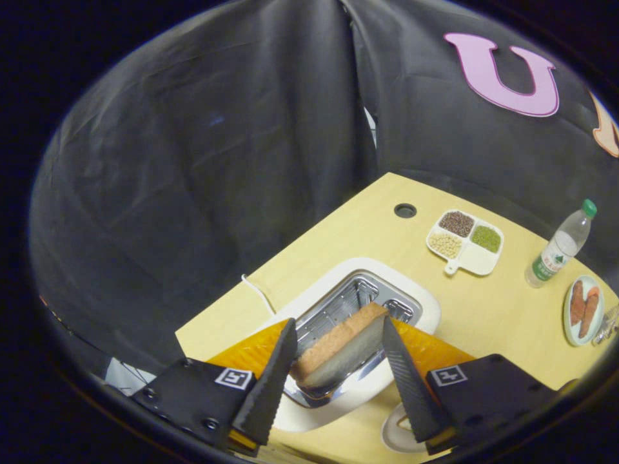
Query: depth from camera for point column 435, row 218
Result: 0.450 metres
Query: From where this photo was taken, how far away is point column 227, row 210?
Result: 0.627 metres
Query: I'd like to know the distance between point column 332, row 356 and point column 227, row 210.
Result: 0.603 metres
Query: depth from camera for point column 177, row 272
Result: 0.608 metres
Query: Quick one: depth of point column 332, row 356?
Result: 0.114 metres
